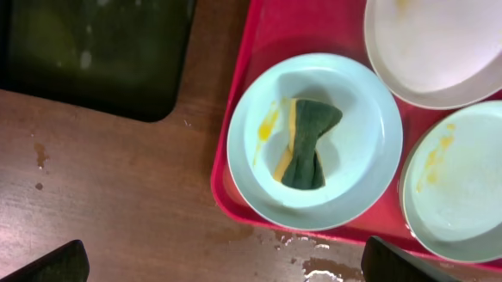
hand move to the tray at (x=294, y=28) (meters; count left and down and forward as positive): -0.070, -0.063, 0.249
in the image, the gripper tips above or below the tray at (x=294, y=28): below
